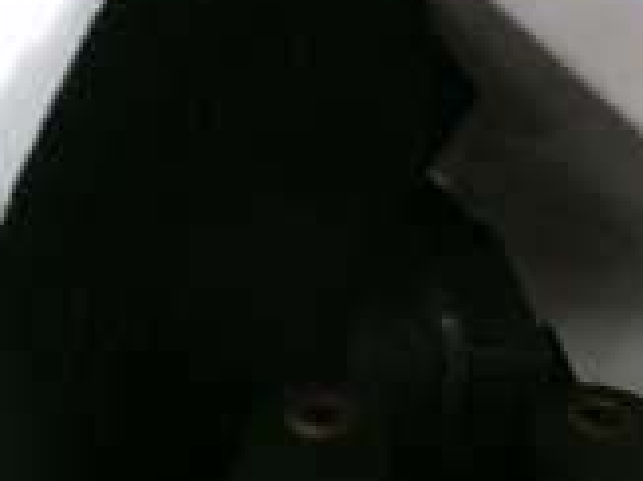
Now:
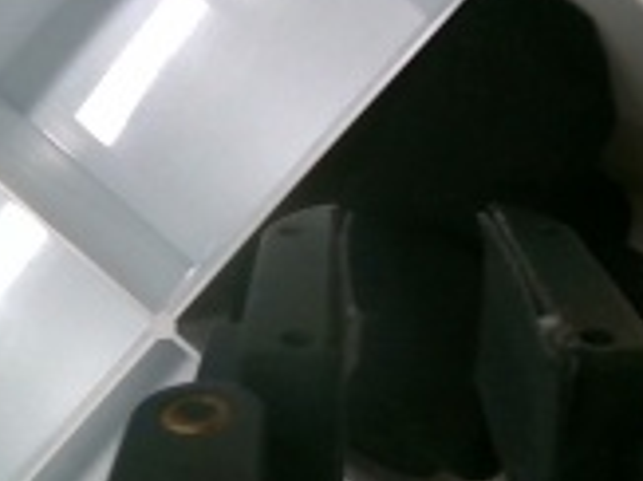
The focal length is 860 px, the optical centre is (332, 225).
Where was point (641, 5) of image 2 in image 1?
[510, 23]
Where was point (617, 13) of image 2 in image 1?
[477, 26]
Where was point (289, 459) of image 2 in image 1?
on the gripper
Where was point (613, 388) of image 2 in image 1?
on the gripper
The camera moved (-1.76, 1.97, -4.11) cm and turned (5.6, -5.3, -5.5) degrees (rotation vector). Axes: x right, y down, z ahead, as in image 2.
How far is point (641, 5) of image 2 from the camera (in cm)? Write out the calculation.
In image 1: (510, 23)
Lens distortion: small
With the camera's turn undone = (510, 23) rotated by (-5.6, 5.3, 5.5) degrees = (606, 128)
Shift in y = 128 - 5 = 123 px
Pixels from centre = 128 - 225 = -97 px
Depth = (focal length × move down - pixels from centre × move ahead) / shift = (860 × 1.97 - (-97) × (-4.11)) / 123 = (1694.2 - 398.67) / 123 = 1295.53 / 123 = 10.5 cm
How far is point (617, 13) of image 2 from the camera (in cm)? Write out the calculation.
In image 1: (477, 26)
Lens distortion: small
With the camera's turn undone = (477, 26) rotated by (-5.6, 5.3, 5.5) degrees = (572, 128)
Shift in y = 128 - 13 = 115 px
Pixels from centre = 128 - 225 = -97 px
Depth = (focal length × move down - pixels from centre × move ahead) / shift = (860 × 1.97 - (-97) × (-4.11)) / 115 = (1694.2 - 398.67) / 115 = 1295.53 / 115 = 11.3 cm
